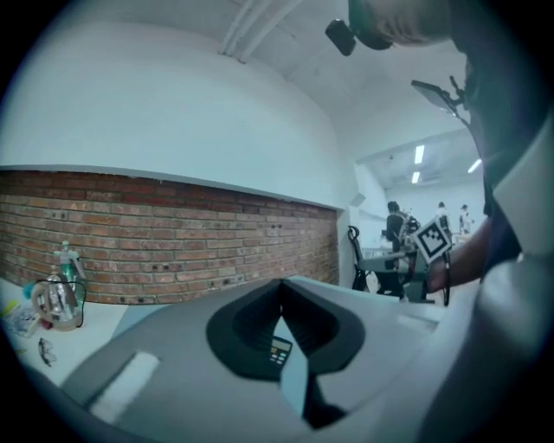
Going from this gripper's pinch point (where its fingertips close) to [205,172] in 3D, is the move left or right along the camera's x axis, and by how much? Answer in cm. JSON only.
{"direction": "left", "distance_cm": 37.8}

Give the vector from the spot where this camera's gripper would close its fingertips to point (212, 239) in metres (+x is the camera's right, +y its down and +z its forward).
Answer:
(-0.391, 0.082, 0.602)

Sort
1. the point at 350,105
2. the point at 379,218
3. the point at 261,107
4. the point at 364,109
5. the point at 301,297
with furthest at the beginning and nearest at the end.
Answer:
the point at 379,218
the point at 350,105
the point at 364,109
the point at 261,107
the point at 301,297

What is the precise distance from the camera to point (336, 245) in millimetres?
1651

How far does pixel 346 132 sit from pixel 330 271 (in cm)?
201.3

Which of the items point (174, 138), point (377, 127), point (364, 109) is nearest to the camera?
point (174, 138)

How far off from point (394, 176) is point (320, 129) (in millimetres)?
4558

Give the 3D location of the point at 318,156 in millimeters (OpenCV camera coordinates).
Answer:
(456, -675, 1368)

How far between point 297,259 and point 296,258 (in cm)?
1.6

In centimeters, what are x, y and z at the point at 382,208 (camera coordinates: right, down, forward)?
(365.4, -25.1, 392.5)

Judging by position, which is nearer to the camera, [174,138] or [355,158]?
[174,138]

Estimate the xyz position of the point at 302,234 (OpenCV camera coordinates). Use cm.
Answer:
(22.8, 17.0, 122.2)

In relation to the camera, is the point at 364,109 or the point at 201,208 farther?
the point at 364,109

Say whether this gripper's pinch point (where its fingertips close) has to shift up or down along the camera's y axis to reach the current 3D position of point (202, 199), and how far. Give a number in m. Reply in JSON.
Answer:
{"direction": "up", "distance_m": 0.150}

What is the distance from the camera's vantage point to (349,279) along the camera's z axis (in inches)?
59.46

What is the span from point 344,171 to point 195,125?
179.2cm

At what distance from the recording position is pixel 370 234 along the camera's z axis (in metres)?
2.912

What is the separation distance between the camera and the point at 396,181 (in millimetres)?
4197

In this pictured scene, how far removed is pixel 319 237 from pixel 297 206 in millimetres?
471

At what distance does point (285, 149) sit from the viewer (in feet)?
3.319

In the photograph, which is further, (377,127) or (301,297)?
(377,127)

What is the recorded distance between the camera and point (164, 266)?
52.2cm

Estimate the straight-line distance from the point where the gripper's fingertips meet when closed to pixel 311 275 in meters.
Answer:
1.288

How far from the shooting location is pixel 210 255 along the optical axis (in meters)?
0.691

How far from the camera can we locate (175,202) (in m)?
0.600

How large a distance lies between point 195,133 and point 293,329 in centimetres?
85.3

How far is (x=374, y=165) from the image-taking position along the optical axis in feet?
11.517
